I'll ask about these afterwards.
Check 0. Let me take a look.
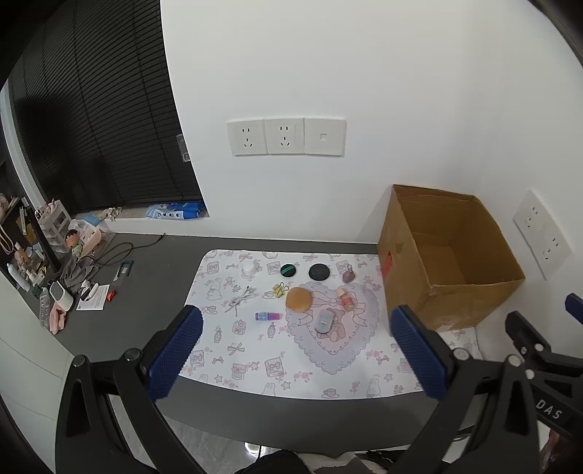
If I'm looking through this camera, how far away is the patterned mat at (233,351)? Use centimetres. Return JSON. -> {"answer_cm": 44.9}
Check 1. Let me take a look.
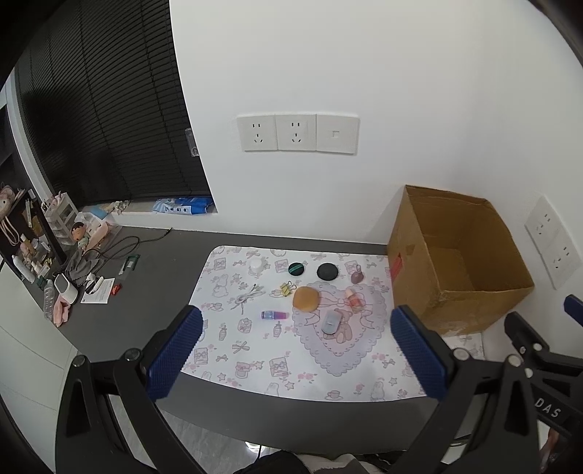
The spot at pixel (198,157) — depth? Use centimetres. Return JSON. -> {"answer_cm": 53.9}
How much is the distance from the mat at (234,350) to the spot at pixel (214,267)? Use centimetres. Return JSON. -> {"answer_cm": 25.5}
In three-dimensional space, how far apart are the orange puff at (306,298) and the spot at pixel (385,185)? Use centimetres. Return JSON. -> {"answer_cm": 32.4}
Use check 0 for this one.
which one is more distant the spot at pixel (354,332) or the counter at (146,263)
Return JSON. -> {"answer": "counter at (146,263)"}
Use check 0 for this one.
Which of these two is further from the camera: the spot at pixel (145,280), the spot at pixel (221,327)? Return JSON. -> {"answer": "spot at pixel (145,280)"}
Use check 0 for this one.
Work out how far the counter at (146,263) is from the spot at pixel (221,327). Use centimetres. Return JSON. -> {"answer_cm": 38.5}
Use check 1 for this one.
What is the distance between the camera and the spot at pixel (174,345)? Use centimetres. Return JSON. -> {"answer_cm": 7.7}
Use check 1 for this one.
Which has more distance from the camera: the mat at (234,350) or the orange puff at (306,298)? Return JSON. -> {"answer": "orange puff"}
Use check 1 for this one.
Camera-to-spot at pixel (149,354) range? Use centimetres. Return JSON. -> {"answer_cm": 6.4}
